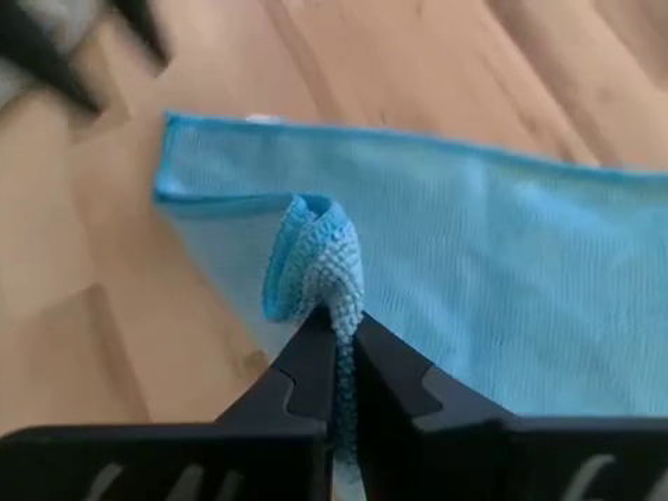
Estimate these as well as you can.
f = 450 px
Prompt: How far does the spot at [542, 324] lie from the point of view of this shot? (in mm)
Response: 187 millimetres.

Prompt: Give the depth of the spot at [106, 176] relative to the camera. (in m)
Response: 0.202 metres.

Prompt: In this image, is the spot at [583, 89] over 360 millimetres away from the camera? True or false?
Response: False.

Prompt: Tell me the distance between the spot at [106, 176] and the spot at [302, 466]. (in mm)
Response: 203 millimetres.

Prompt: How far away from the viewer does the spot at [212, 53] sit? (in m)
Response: 0.219 metres.

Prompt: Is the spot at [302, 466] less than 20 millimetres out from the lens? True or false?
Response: False.

